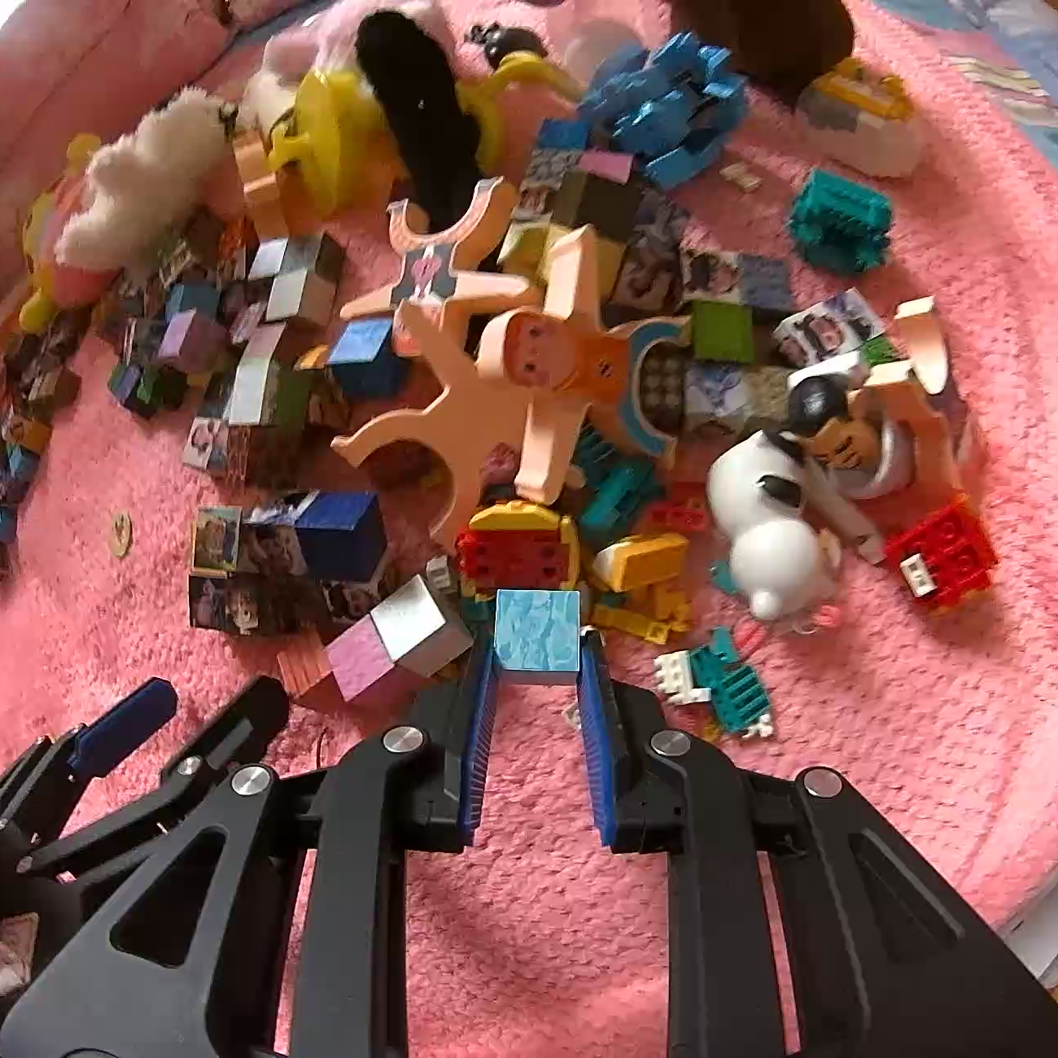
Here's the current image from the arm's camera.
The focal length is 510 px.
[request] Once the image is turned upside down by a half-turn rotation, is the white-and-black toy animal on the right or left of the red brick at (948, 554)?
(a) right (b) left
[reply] a
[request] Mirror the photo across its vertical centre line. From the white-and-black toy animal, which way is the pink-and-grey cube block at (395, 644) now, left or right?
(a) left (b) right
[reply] b
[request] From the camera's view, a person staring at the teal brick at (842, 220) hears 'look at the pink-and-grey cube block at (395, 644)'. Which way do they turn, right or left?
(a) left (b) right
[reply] a
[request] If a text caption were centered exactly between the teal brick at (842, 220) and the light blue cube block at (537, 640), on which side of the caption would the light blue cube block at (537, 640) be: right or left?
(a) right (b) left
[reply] b
